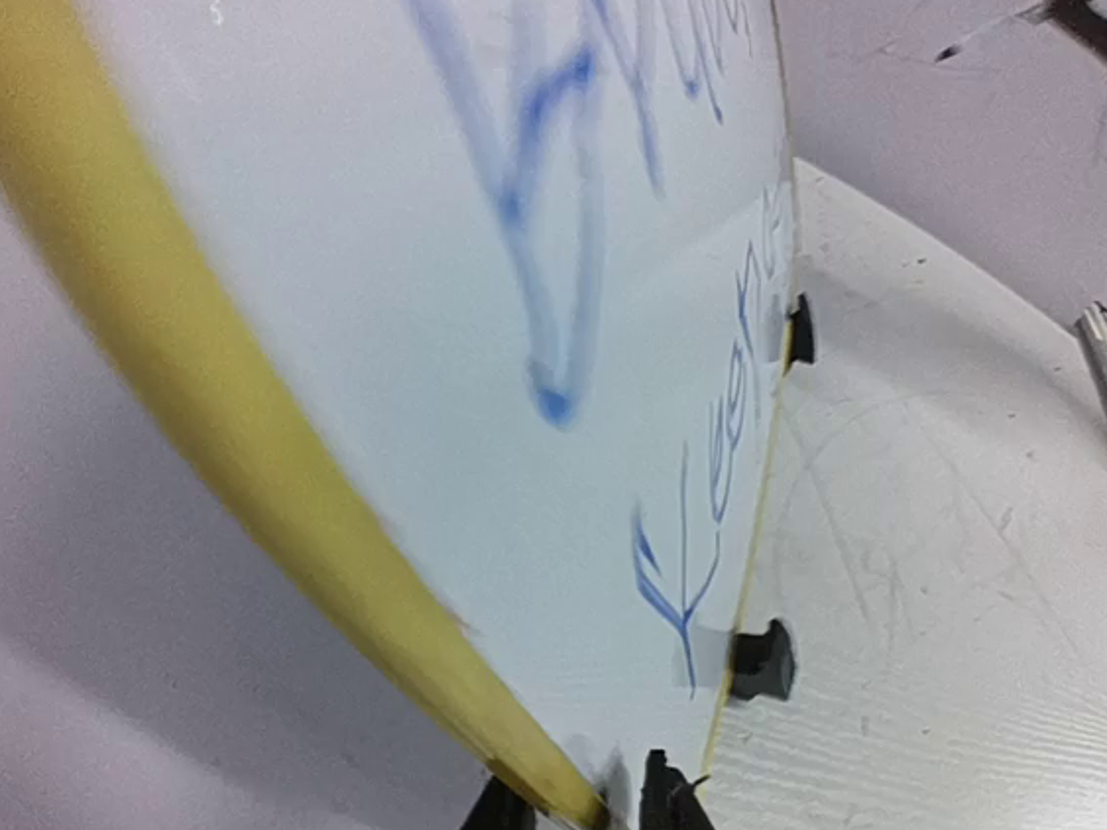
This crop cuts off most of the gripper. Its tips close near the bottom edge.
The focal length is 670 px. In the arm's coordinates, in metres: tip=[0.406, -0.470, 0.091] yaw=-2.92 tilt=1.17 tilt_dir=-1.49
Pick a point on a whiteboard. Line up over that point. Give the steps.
Whiteboard: pixel (490, 219)
Going straight down, the gripper lands at: (597, 790)
Gap right in the picture ≈ -0.032 m
Gap up in the picture ≈ 0.030 m
Picture right, in the arm's axes = (cos(yaw), sin(yaw)) = (cos(-2.92), sin(-2.92)) = (-0.976, -0.220)
Picture up, in the arm's axes = (-sin(yaw), cos(yaw)) = (0.220, -0.976)
Move = gap right × picture right + gap up × picture up = -0.032 × (-0.976, -0.220) + 0.030 × (0.220, -0.976) = (0.038, -0.022) m
Goal = tip + move = (0.406, -0.470) + (0.038, -0.022) = (0.444, -0.492) m
Length of the move = √(0.038² + (-0.022)²) = 0.044 m
Already lined up (within 0.02 m)? 0.044 ≥ 0.02, so no
